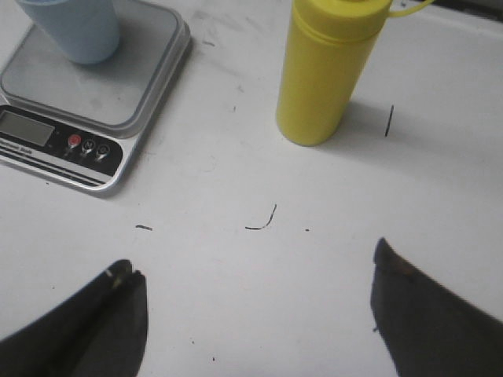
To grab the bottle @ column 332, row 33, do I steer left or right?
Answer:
Right, as far as I can tell.
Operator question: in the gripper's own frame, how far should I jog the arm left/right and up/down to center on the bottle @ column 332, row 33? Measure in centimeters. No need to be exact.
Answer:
You'd move 5 centimeters right and 7 centimeters up.
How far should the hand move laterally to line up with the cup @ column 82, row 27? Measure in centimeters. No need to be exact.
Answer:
Should be 14 centimeters left.
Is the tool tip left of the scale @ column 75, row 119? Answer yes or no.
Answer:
no
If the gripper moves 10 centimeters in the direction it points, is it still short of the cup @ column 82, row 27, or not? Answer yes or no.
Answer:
yes
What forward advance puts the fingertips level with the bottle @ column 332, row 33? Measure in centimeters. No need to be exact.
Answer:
16 centimeters in the pointing direction.
